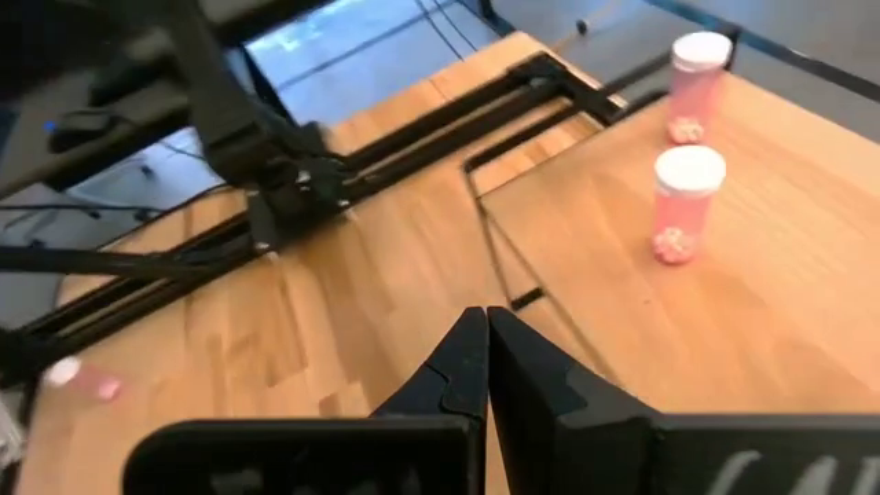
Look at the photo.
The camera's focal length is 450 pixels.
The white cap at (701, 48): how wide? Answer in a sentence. The real width of the white cap at (701, 48) is roughly 1.1 inches.
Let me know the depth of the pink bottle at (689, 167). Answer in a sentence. The pink bottle at (689, 167) lies at roughly 7.9 inches from the camera.
